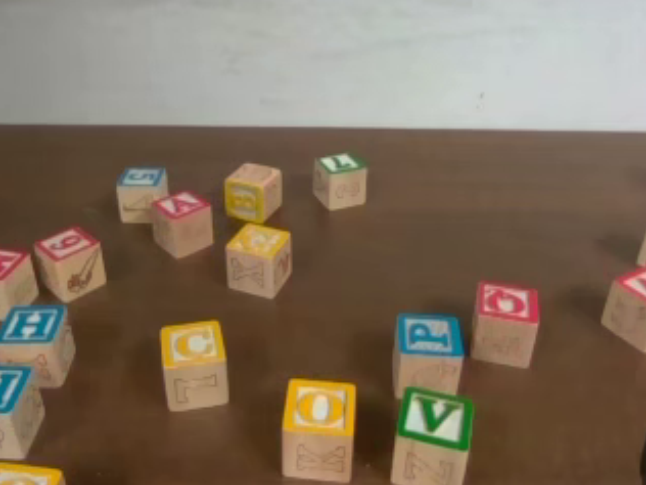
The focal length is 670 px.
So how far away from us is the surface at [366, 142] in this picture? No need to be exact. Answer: In this image, the depth of the surface at [366, 142] is roughly 60cm.
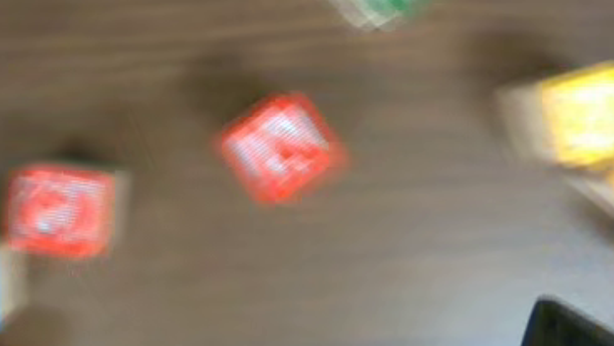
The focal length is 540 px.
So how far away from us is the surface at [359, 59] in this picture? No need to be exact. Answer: In this image, the depth of the surface at [359, 59] is roughly 23cm.
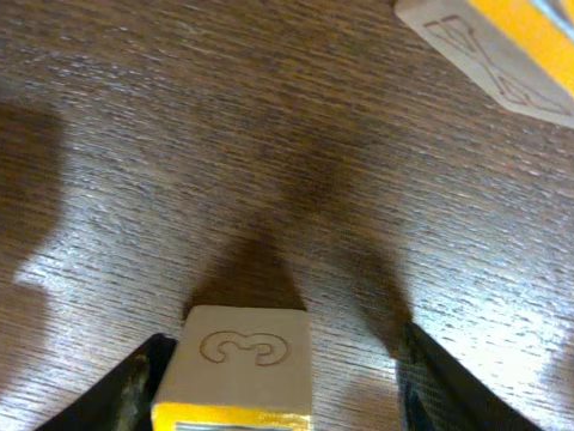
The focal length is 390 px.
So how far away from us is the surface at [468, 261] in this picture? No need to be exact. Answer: In this image, the depth of the surface at [468, 261] is roughly 9cm.
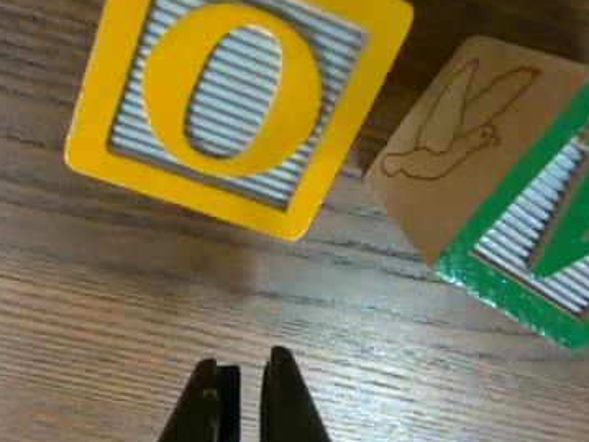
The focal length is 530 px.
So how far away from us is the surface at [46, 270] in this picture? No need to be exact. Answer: In this image, the depth of the surface at [46, 270] is roughly 10cm.
